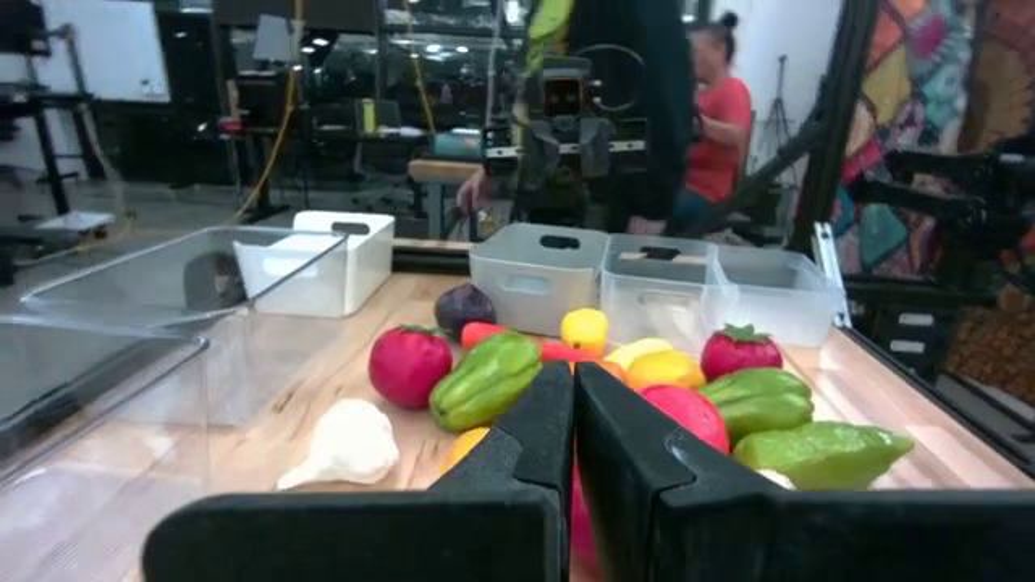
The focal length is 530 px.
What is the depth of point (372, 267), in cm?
66.8
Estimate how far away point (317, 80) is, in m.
3.679
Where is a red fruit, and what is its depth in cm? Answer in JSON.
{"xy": [411, 356], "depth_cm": 40.8}
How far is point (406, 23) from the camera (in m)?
3.621
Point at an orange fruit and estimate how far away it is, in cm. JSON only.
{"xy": [667, 366], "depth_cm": 42.4}
